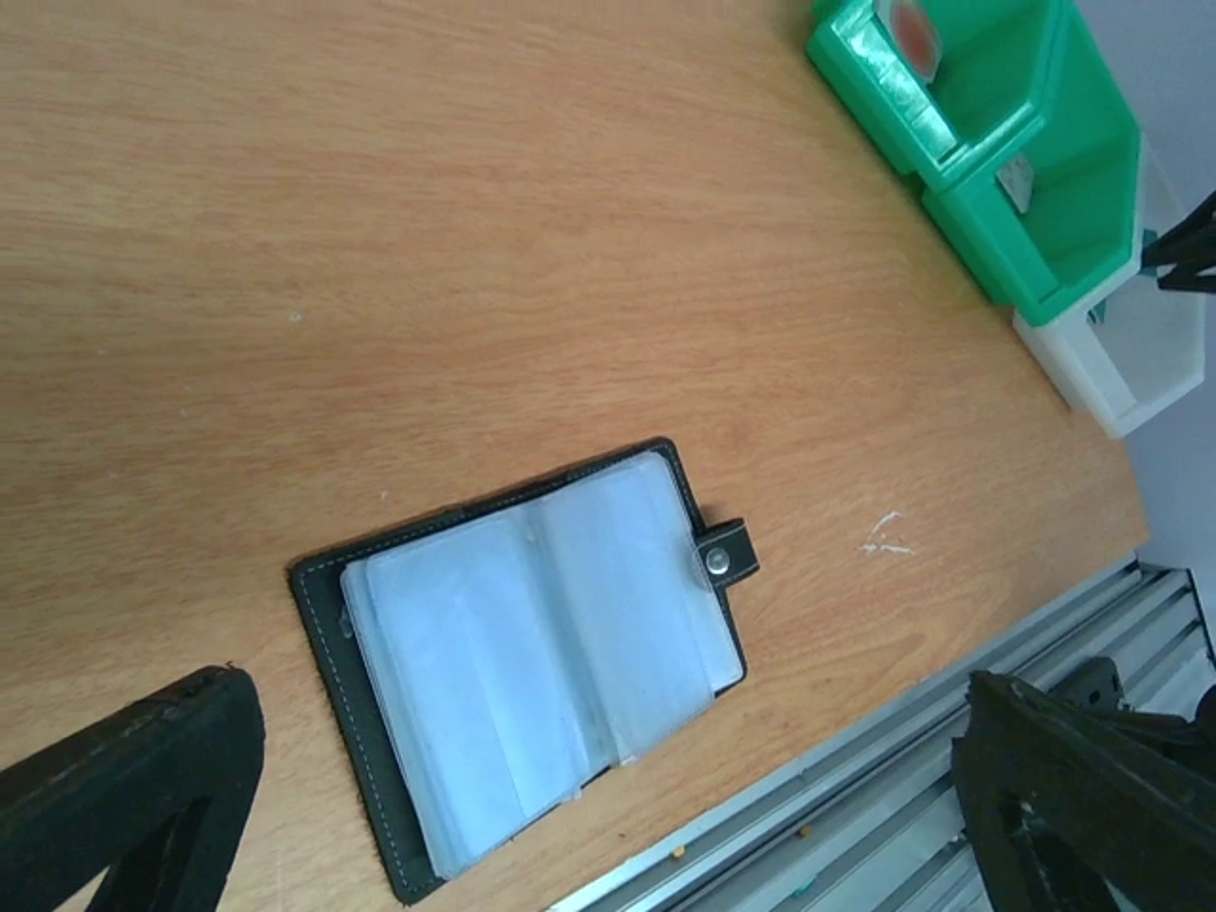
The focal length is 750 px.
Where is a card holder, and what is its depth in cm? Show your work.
Location: (521, 637)
Opposite edges: (496, 497), (592, 776)
Size in pixels = √((592 − 496)² + (776 − 497)²) = 295 px
Real size ≈ 9.8 cm
Distance = focal length × real size ÷ size in pixels = 750 × 9.8 ÷ 295 = 24.9 cm
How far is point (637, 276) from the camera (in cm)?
31.4
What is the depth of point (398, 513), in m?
0.234
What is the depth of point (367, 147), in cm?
25.1
